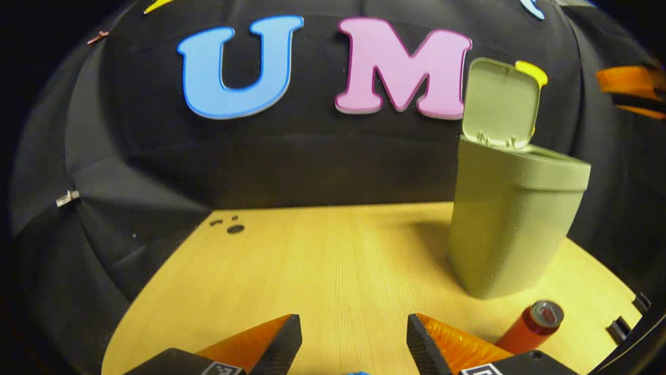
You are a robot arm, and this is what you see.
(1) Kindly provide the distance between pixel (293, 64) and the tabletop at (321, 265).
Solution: Around 50.6 centimeters
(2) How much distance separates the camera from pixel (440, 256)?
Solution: Around 44.2 centimeters
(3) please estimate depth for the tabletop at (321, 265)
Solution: Around 44.1 centimeters
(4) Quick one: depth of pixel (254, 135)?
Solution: Around 55.6 centimeters
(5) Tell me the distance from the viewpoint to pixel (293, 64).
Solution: Around 46.9 centimeters
